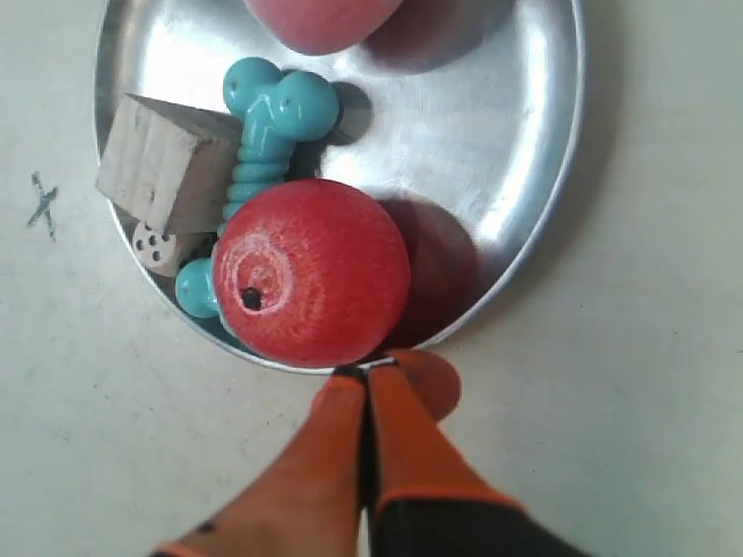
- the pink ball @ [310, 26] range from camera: 22.3 centimetres.
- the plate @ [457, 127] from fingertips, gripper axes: Right: 4.1 centimetres, up: 3.7 centimetres, forward: 15.0 centimetres.
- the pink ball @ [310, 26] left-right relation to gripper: Left.
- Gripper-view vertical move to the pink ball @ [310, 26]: Up.
